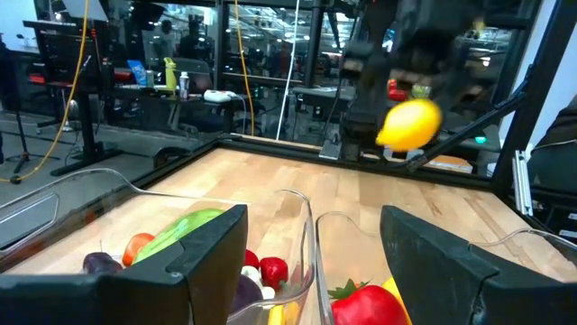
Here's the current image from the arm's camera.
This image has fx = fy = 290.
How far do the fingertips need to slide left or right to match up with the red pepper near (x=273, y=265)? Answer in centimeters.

3 to the left

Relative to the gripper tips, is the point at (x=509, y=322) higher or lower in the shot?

lower

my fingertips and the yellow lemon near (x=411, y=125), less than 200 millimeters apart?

no

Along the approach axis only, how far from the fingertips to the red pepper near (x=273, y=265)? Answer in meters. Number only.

0.17

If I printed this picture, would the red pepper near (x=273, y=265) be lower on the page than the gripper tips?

yes

